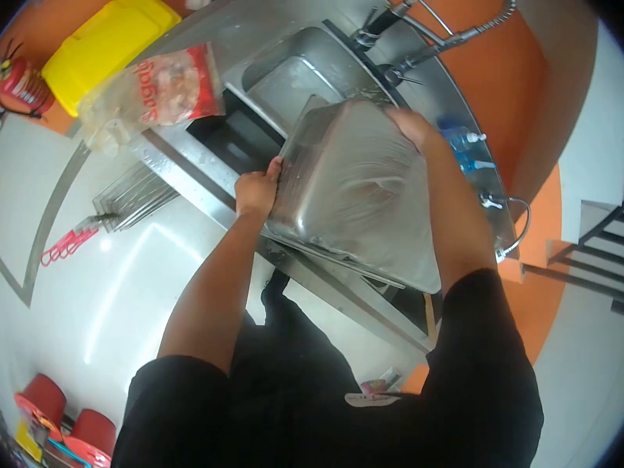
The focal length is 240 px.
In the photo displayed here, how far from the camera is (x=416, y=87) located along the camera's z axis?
1.925ft

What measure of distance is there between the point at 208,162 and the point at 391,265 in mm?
419

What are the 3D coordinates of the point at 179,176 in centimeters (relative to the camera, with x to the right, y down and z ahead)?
(-25.0, -10.9, 39.2)

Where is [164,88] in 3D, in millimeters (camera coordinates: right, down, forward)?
(-286, -288, 337)

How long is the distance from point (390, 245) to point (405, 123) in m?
0.234

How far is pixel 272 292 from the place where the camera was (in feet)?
3.850

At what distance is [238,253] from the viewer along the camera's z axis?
1.103ft

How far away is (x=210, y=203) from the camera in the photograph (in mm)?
418

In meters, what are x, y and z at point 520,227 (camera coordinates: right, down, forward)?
(0.926, -0.033, 0.760)

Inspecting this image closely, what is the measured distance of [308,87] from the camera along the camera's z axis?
59.9cm

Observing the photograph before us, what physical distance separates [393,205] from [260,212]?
241 mm

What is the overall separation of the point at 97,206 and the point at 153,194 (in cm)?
26.6

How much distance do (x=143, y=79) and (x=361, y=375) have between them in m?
2.402

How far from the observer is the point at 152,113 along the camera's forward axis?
0.323 metres

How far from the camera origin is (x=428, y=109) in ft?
2.025

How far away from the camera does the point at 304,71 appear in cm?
58.9

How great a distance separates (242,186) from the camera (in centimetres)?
41.3
